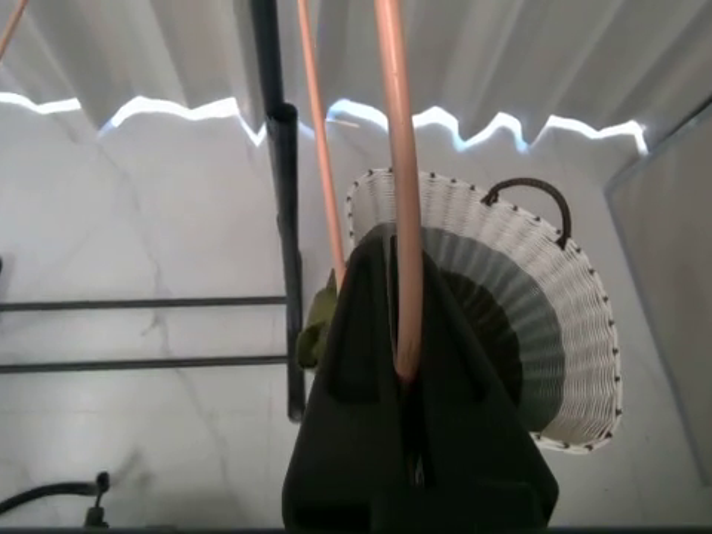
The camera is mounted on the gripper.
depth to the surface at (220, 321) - 1.121 metres
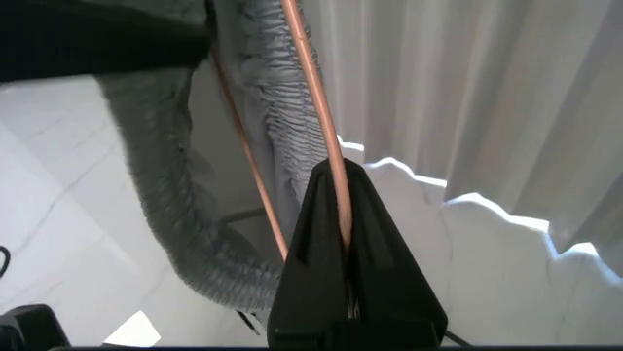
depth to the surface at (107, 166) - 1.803 metres
